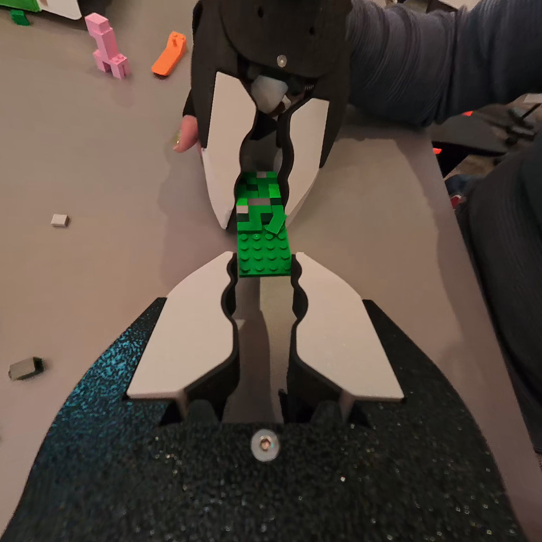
[request] Which object, the grey table seen at x=95, y=169 or the spot at x=464, y=216, has more distance to the camera? Format: JSON
[reply] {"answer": "spot at x=464, y=216"}
[request] Estimate depth: the spot at x=366, y=179. Measure in centimeters. Format: JSON
[reply] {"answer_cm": 27.2}
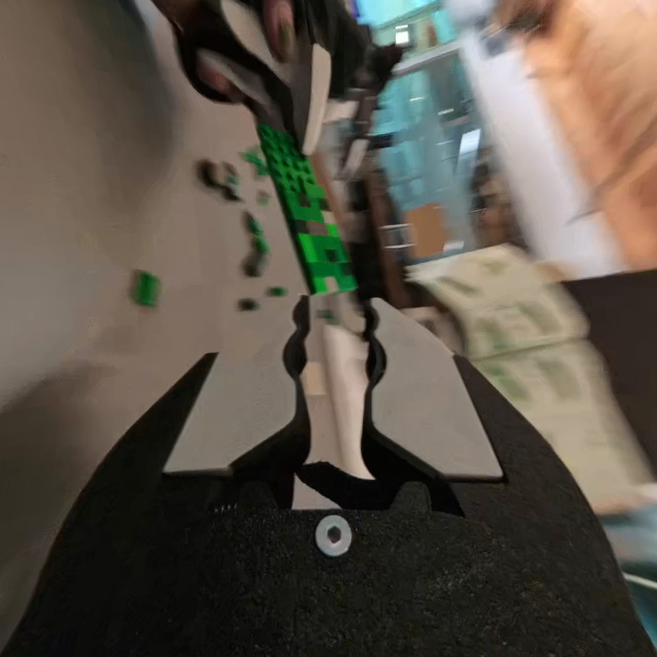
[request] Which object, the open instruction booklet seen at x=505, y=313 or the grey table seen at x=69, y=155, has more distance to the camera? Format: JSON
[reply] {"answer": "open instruction booklet"}
[request] Estimate depth: the spot at x=636, y=101. Measure in centimeters. Format: JSON
[reply] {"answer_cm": 297.0}
